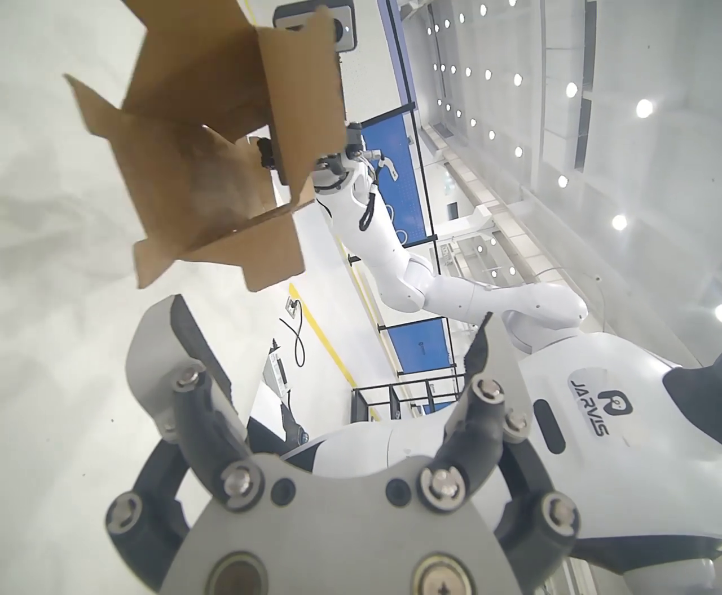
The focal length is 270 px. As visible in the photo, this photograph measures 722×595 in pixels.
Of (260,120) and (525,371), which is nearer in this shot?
(260,120)

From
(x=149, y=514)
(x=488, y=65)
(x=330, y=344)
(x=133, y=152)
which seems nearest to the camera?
(x=149, y=514)

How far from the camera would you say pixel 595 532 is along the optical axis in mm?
265

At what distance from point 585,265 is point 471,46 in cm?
469.8

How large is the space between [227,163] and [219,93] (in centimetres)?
6.6

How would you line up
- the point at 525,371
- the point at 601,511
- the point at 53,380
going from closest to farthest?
the point at 53,380 < the point at 601,511 < the point at 525,371

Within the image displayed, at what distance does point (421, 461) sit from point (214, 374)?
0.071m

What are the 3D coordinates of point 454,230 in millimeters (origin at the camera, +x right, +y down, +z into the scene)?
(2369, -1565, 5774)

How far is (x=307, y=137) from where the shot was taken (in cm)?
9.9

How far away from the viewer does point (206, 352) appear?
9.5 centimetres

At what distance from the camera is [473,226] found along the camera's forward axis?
5.734 metres

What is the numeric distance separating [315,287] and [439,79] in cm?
610.8

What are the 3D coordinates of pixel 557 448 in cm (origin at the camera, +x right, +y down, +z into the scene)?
(26.0, 17.9, 31.4)

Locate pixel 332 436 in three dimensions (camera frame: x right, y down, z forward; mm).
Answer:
(-29, 309, 619)

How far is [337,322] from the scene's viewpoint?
2787mm

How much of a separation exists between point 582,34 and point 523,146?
1.901 meters

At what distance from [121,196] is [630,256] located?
5.347m

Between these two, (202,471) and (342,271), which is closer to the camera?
(202,471)

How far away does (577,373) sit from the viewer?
1.115 feet

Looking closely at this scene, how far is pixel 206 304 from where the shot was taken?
1.193 ft

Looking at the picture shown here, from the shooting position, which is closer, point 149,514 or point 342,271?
point 149,514

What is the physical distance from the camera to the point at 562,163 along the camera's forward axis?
4.135 m

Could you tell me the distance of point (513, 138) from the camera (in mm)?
4944
